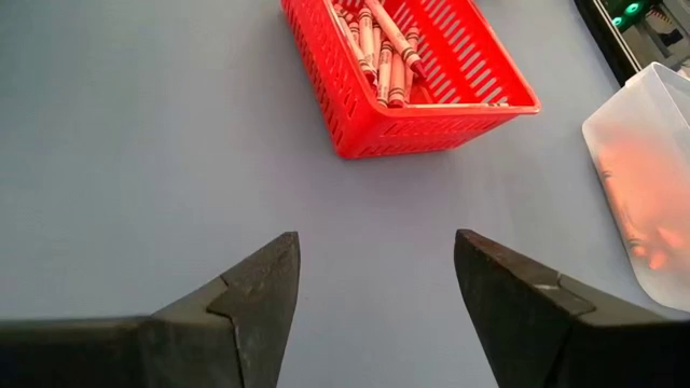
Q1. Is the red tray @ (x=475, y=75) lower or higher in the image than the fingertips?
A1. Higher

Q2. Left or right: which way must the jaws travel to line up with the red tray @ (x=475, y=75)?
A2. Right

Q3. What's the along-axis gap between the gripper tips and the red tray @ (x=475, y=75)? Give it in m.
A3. 0.132 metres

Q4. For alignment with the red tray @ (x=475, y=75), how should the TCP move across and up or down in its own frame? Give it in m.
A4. Right by 0.069 metres, up by 0.048 metres

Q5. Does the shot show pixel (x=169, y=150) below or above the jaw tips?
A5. Above

